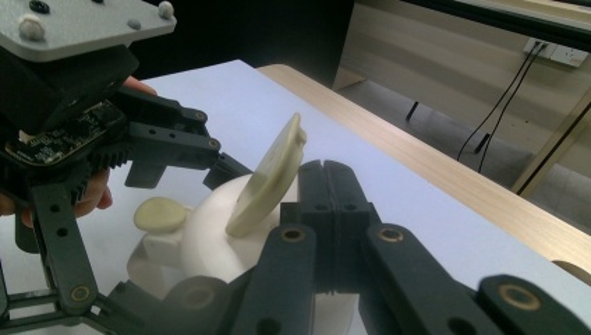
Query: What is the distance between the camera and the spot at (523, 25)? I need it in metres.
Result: Approximately 0.776 m.
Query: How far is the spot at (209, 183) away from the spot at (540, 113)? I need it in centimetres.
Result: About 137.8 cm apart.
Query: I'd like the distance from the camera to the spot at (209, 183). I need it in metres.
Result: It's roughly 0.181 m from the lens.
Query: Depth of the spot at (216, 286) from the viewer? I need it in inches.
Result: 2.2 in.
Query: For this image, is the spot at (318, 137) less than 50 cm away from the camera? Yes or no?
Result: Yes.
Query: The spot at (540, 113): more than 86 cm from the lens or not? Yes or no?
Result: Yes.
